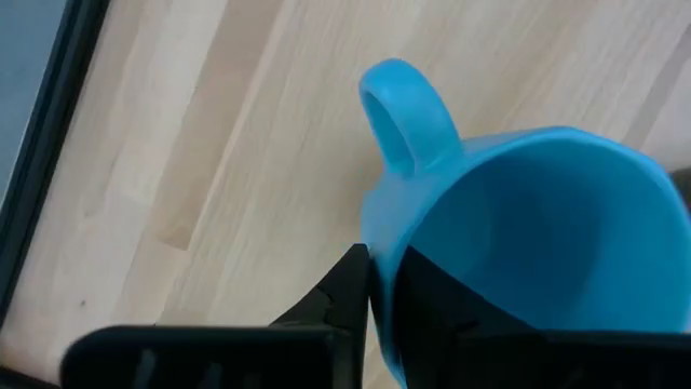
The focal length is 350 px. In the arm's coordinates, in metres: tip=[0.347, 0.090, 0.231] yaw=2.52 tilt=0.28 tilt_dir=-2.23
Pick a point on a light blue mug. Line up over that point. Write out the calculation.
Light blue mug: at (541, 210)
Where the gripper would land: (366, 221)
Error right in the image ≈ 0.060 m
Error up in the image ≈ 0.013 m
Image right, in the arm's axes = (cos(yaw), sin(yaw)) = (cos(2.52), sin(2.52)) = (-0.813, 0.582)
Image up, in the arm's axes = (-sin(yaw), cos(yaw)) = (-0.582, -0.813)
Move = error right · image right + error up · image up = 0.060 · (-0.813, 0.582) + 0.013 · (-0.582, -0.813) = (-0.056, 0.024) m
Target = tip + move = (0.347, 0.090) + (-0.056, 0.024) = (0.291, 0.114) m
Length of the move = √((-0.056)² + 0.024²) = 0.061 m
Lined up before moving (within 0.02 m)? 0.061 ≥ 0.02, so no
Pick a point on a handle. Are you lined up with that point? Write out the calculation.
Handle: at (408, 117)
Where the gripper would land: (366, 221)
Error right in the image ≈ 0.006 m
Error up in the image ≈ 0.041 m
Image right, in the arm's axes = (cos(yaw), sin(yaw)) = (cos(2.52), sin(2.52)) = (-0.813, 0.582)
Image up, in the arm's axes = (-sin(yaw), cos(yaw)) = (-0.582, -0.813)
Move = error right · image right + error up · image up = 0.006 · (-0.813, 0.582) + 0.041 · (-0.582, -0.813) = (-0.029, -0.030) m
Target = tip + move = (0.347, 0.090) + (-0.029, -0.030) = (0.318, 0.060) m
Length of the move = √((-0.029)² + (-0.030)²) = 0.042 m
Lined up (within 0.02 m)? 0.042 ≥ 0.02, so no
